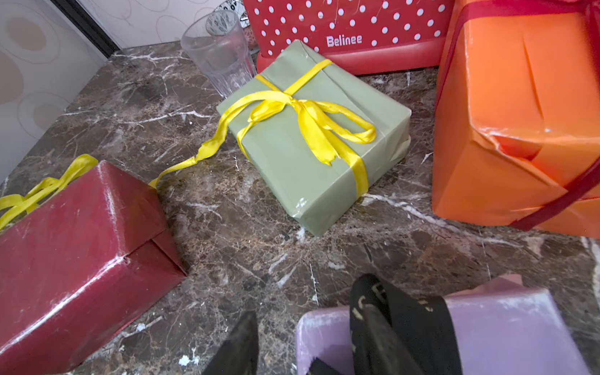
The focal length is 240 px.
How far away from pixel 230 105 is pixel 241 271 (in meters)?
0.168

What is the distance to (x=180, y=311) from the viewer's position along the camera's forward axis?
0.818ft

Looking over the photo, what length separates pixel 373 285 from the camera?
126mm

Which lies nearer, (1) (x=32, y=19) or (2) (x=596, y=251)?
(2) (x=596, y=251)

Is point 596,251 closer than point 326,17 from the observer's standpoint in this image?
Yes

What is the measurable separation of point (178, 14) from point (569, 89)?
0.657 metres

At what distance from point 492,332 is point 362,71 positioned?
0.935ft

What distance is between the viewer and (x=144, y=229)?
243mm

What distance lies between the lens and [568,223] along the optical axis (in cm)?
16.8

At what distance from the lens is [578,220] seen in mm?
162

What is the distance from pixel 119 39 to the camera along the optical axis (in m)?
0.631

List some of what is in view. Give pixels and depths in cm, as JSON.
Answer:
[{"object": "black lettered ribbon", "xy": [426, 328], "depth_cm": 11.5}, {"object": "tied yellow bow", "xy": [309, 118], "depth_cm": 21.7}, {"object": "lilac box", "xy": [508, 335], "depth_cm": 11.2}]

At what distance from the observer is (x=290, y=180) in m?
0.208

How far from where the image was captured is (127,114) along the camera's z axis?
1.489 feet

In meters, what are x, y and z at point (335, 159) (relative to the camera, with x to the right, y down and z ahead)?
(0.030, -0.022, 0.204)

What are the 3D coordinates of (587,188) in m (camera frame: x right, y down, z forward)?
(0.160, 0.000, 0.128)

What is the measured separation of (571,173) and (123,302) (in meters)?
0.339

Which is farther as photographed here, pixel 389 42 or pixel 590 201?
pixel 389 42
